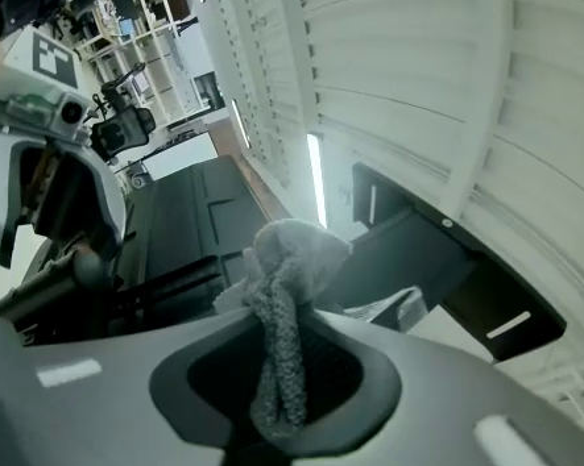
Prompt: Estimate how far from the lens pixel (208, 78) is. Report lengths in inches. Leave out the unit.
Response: 142.1

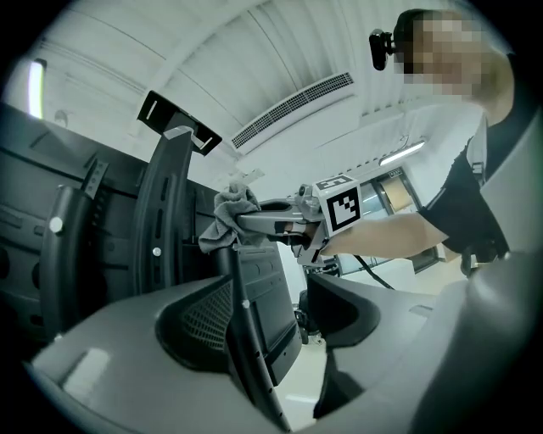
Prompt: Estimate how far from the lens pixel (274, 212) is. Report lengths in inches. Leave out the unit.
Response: 7.6

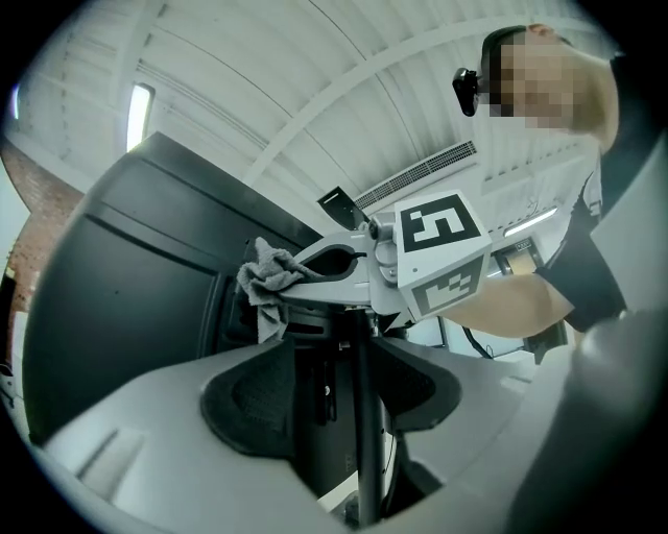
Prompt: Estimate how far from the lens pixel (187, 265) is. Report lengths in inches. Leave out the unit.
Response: 7.3

